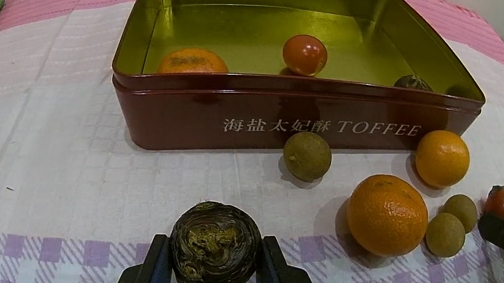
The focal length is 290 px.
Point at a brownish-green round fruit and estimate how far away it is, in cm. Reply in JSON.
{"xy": [306, 156], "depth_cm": 13.1}
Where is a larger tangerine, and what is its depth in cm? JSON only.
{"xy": [387, 214], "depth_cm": 10.2}
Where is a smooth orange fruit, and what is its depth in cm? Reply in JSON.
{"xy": [442, 158], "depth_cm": 12.3}
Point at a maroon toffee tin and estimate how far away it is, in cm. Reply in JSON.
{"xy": [305, 114], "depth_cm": 13.2}
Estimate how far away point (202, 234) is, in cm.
10.6
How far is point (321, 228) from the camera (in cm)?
13.2
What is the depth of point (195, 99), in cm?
12.4
